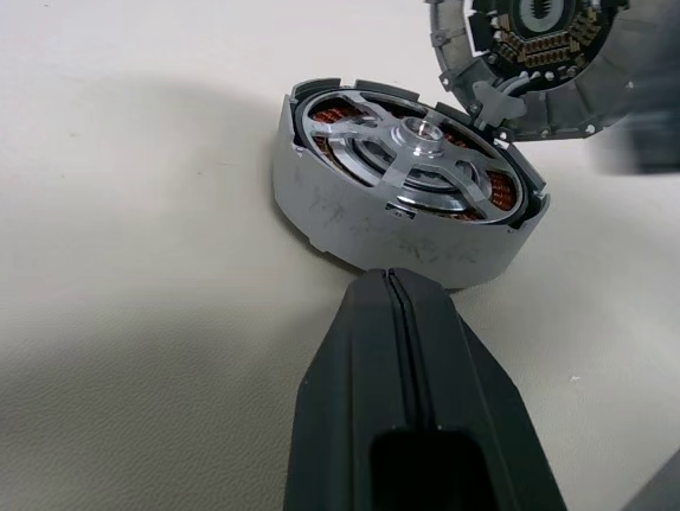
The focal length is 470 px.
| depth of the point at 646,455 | 121 mm. |
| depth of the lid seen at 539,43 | 133 mm. |
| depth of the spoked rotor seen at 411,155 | 143 mm. |
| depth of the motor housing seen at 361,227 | 125 mm. |
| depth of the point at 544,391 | 126 mm. |
